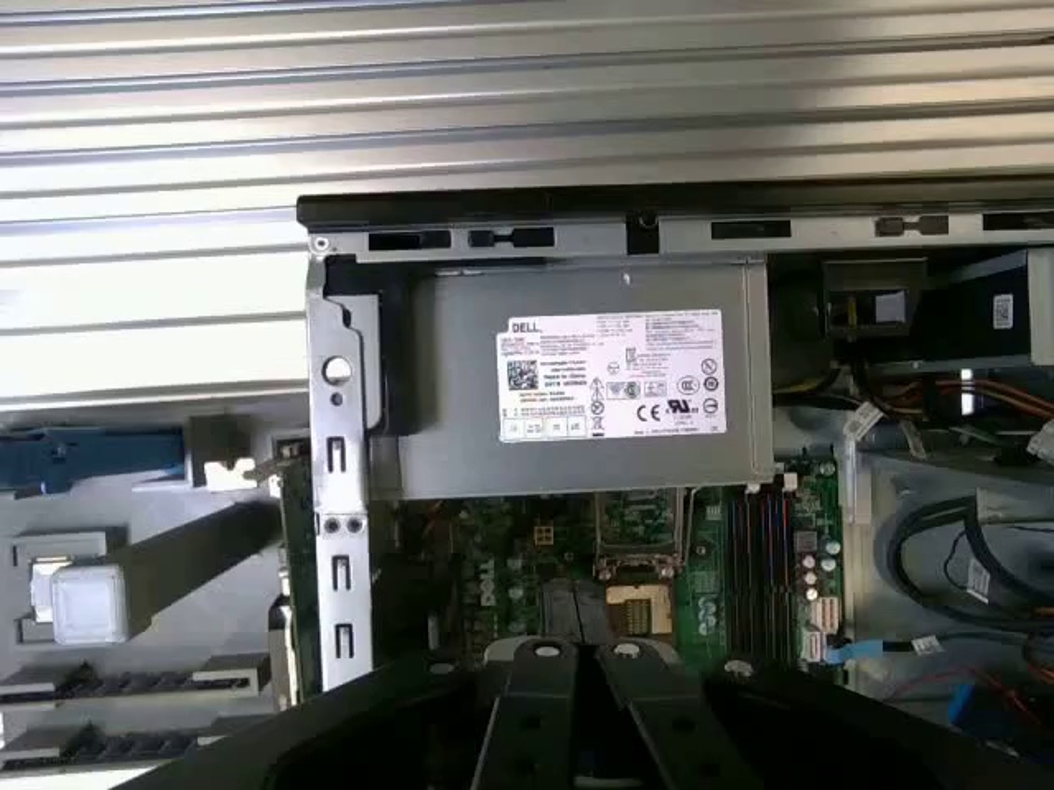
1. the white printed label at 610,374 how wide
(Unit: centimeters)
Around 4.2 cm.
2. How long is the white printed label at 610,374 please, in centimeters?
Around 7.7 cm.
